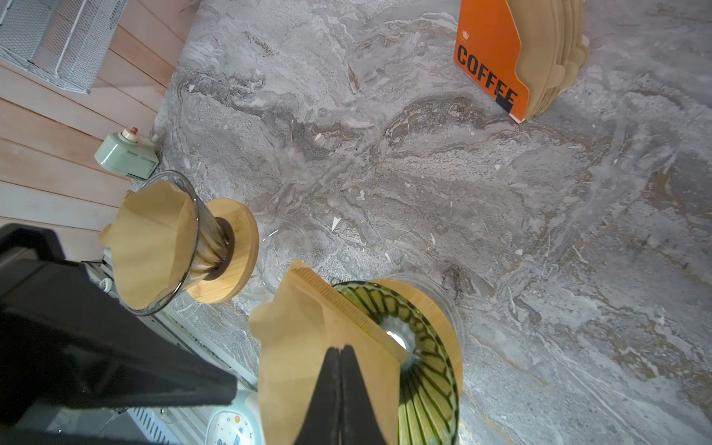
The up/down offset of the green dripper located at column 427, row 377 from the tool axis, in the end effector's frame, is 4.3 centimeters down.
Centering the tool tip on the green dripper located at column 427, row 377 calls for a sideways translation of 4.8 centimeters right.
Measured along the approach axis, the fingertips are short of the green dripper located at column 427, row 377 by 2.0 centimeters.
